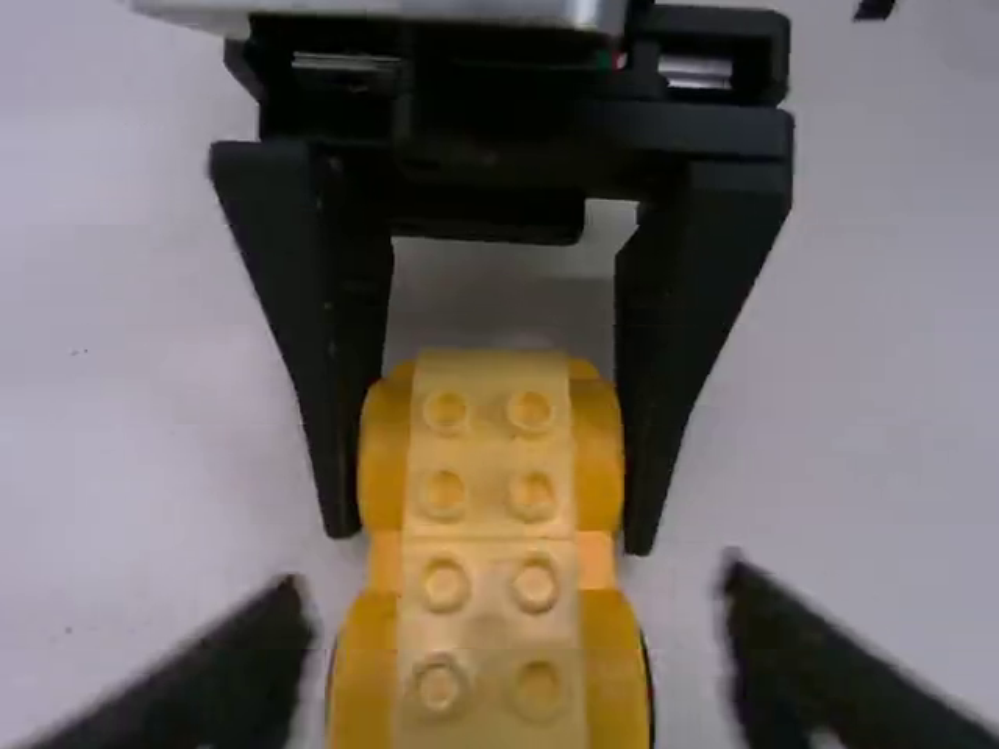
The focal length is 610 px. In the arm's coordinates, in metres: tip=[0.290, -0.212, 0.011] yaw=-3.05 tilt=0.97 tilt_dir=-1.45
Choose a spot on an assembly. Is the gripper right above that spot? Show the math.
Assembly: at (492, 539)
Going straight down, the gripper lands at: (517, 607)
Gap right in the image ≈ -0.004 m
Gap up in the image ≈ 0.011 m
Image right, in the arm's axes = (cos(yaw), sin(yaw)) = (cos(-3.05), sin(-3.05)) = (-0.996, -0.091)
Image up, in the arm's axes = (-sin(yaw), cos(yaw)) = (0.091, -0.996)
Move = gap right * image right + gap up * image up = -0.004 * (-0.996, -0.091) + 0.011 * (0.091, -0.996) = (0.005, -0.011) m
New position = tip + move = (0.290, -0.212) + (0.005, -0.011) = (0.295, -0.223) m
Length of the move = sqrt(0.005^2 + (-0.011)^2) = 0.012 m
Lined up (within 0.02 m)? 0.012 < 0.02, so yes
